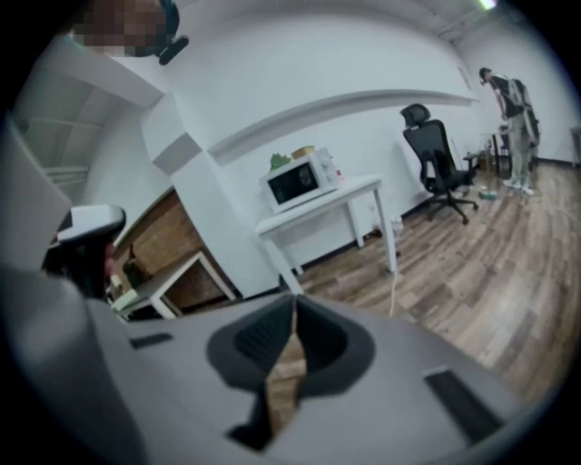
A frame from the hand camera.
Pixel (256,274) — depth in cm? A rough figure will do. Spell it out.
One hundred twenty-five centimetres.
Find the distance between pixel (256,274) and pixel (231,222). Use cm. A rough figure will do. Spell it out.
Fifty-four centimetres.
So how far away from us is pixel (231,222) in this picture in cm? A rough figure will do. Spell it out.
One hundred eight centimetres.
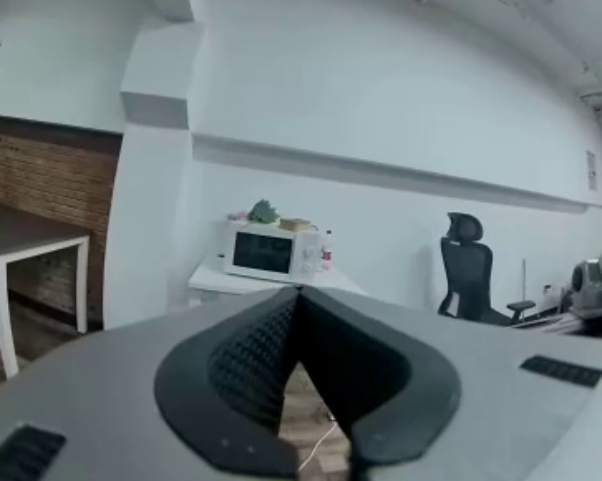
Pixel (189,85) — depth in cm? A rough figure will do. Spell it out.
One hundred nine centimetres.
Find the distance between pixel (176,173) and pixel (483,67). Use cm. A rough figure will do. Spell it out.
Two hundred seventy-five centimetres.
So how far away from us is pixel (503,259) in this picture in cm? A rough figure will do. Spell it out.
Two hundred thirteen centimetres.
